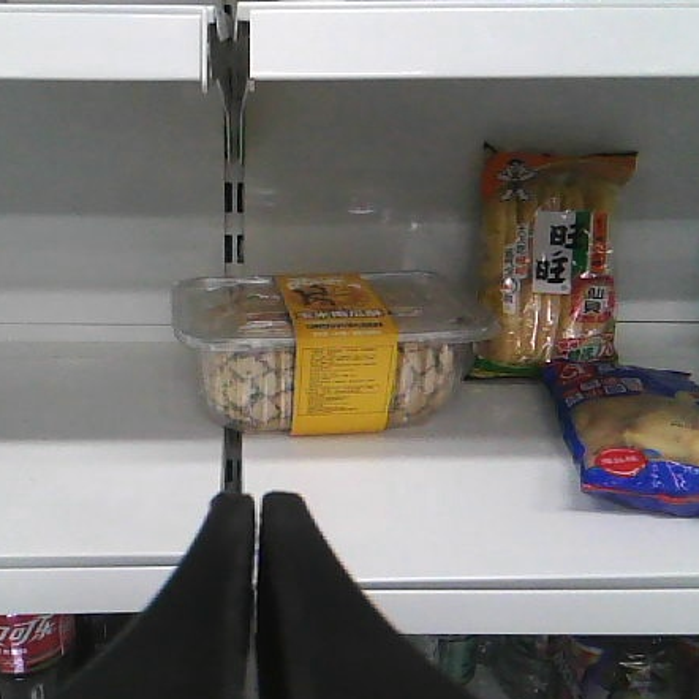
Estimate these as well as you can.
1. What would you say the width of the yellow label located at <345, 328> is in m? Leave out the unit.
0.071
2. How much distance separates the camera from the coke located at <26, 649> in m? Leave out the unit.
0.618
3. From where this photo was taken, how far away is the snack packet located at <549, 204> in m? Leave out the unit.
0.670
